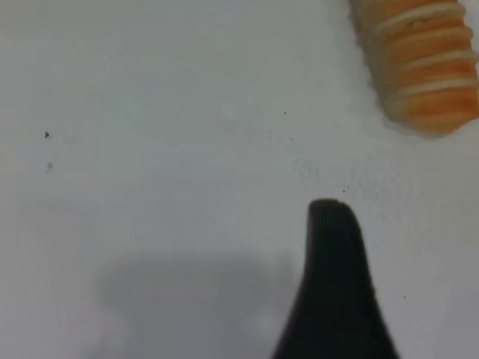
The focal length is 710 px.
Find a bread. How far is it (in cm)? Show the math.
Location: (414, 22)
Opposite edges: (359, 39), (464, 7)
Size in pixels = √((464 - 359)² + (39 - 7)²) = 110 px
Actual size ≈ 6.6 cm
Distance = focal length · actual size / size in pixels = 710 · 6.6 / 110 = 42.6 cm
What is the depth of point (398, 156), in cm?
45.3
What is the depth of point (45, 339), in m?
0.424
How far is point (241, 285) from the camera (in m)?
0.433
